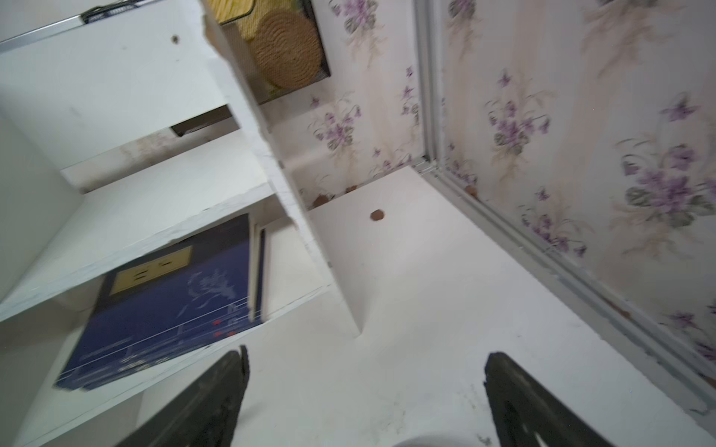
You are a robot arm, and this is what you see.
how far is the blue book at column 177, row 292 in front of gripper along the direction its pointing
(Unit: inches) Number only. 5.7
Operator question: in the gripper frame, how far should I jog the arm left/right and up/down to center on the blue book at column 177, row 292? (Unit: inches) 7.7 left, then 3.7 down
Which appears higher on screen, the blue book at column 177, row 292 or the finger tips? the blue book at column 177, row 292
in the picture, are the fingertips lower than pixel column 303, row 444 no
